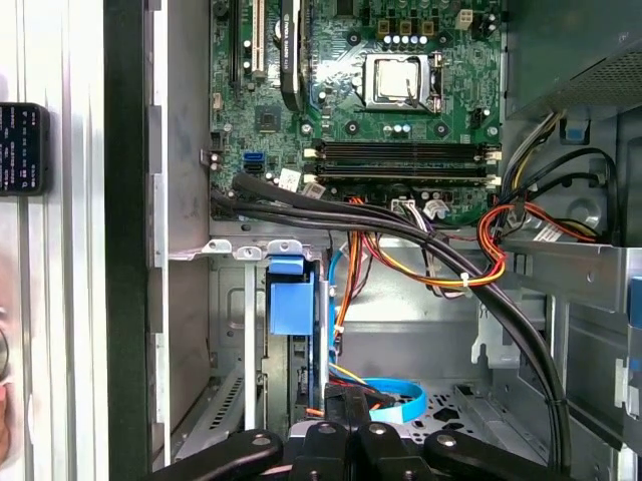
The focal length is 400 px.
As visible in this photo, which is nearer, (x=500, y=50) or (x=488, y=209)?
(x=488, y=209)

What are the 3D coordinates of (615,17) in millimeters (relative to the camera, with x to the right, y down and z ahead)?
(160, -124, 213)

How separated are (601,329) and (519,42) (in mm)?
231

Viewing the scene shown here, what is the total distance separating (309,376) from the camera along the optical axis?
8.12 inches

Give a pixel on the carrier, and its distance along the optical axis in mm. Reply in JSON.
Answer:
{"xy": [348, 417], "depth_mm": 131}

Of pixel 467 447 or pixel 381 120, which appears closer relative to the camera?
pixel 467 447

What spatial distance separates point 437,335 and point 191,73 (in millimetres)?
297

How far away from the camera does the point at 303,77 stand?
281mm

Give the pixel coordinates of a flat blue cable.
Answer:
(413, 405)

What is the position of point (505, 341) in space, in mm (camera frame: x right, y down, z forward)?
(138, 72, 297)

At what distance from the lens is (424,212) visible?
32.2 centimetres

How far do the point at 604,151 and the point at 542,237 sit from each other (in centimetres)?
9.5

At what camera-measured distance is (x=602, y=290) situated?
21.0 cm

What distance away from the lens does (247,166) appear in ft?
1.077

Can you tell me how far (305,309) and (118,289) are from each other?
88 mm

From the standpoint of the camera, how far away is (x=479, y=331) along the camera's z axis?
296mm

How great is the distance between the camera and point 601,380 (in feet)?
0.898

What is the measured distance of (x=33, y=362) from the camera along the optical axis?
0.361m

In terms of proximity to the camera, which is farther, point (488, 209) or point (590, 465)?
point (488, 209)
